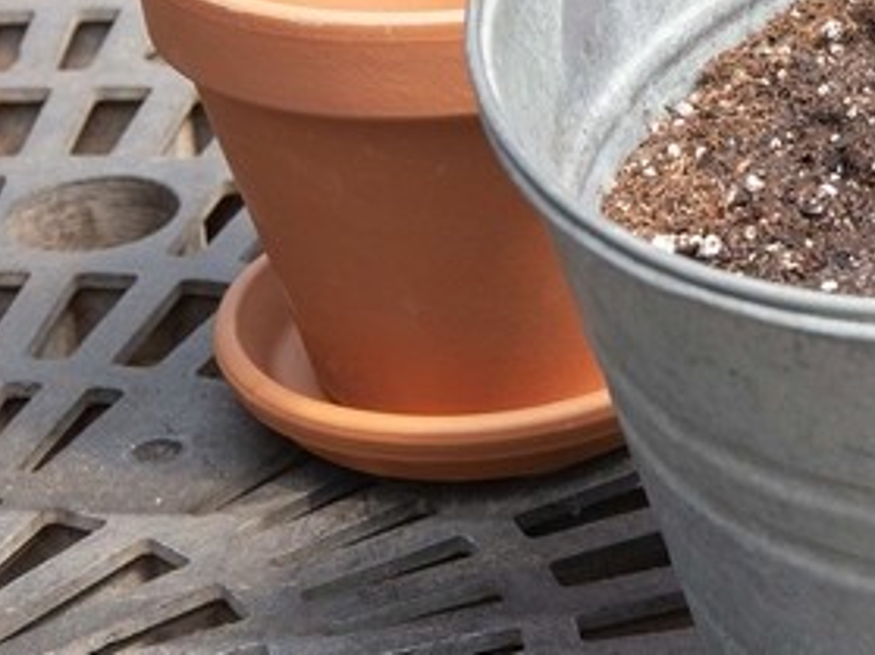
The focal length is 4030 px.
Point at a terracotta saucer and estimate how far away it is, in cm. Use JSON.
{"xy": [390, 434], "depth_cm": 115.5}
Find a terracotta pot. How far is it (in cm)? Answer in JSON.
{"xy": [371, 136], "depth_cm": 115.2}
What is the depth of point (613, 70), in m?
1.055
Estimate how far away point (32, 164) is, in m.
1.302
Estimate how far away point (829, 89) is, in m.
1.076
